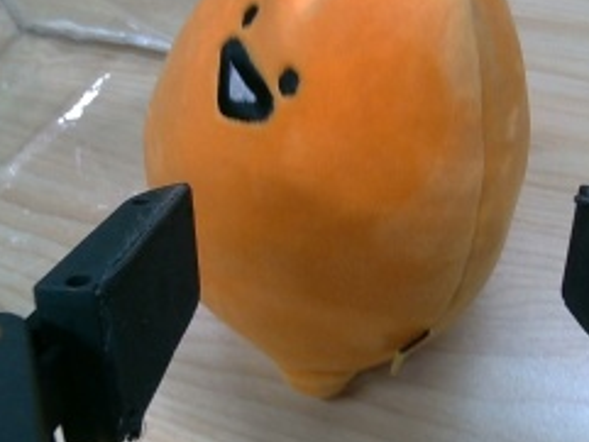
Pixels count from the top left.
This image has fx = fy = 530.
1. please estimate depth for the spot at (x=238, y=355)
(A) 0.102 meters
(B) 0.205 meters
B
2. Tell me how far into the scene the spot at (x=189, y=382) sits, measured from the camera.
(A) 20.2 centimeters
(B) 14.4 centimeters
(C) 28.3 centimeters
A
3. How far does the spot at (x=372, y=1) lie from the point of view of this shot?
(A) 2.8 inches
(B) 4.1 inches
B
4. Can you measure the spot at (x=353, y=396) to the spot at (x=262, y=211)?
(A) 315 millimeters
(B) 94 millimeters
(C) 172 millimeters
B
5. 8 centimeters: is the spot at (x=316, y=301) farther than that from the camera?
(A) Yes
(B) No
A
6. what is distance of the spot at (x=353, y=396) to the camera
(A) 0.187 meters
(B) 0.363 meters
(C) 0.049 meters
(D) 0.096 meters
A
